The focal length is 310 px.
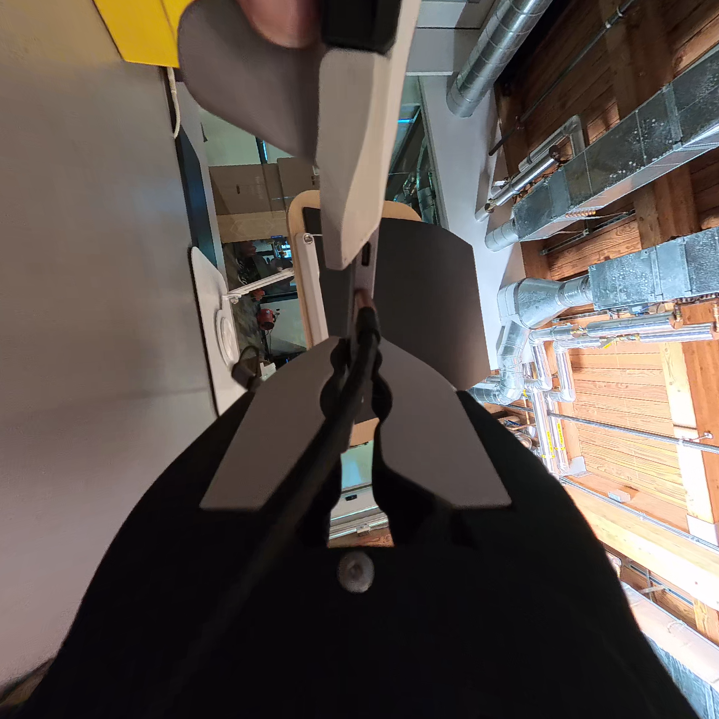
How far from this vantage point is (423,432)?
8.2 centimetres

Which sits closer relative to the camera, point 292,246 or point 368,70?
point 368,70

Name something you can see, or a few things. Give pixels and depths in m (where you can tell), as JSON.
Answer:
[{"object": "plug", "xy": [365, 298], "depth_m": 0.114}, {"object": "cable", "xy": [351, 387]}]

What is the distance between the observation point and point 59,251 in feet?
0.517

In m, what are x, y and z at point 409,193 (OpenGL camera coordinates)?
(0.702, 2.372, -4.335)

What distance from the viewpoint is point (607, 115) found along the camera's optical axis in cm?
238.5

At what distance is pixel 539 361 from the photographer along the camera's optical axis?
8.877ft

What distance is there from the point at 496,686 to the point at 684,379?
2.815m

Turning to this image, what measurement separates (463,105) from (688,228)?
213.8cm

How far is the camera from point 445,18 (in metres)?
2.745

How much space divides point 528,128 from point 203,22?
4.183 metres

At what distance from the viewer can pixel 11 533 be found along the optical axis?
0.111 m

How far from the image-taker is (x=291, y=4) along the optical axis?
0.213ft

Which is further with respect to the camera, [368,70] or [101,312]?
[101,312]

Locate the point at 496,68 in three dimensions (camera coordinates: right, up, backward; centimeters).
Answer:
(112.8, 241.2, -251.5)

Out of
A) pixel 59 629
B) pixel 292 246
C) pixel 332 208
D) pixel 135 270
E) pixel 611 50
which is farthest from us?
pixel 611 50

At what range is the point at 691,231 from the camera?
1957mm

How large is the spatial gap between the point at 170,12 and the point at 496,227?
132.09 inches
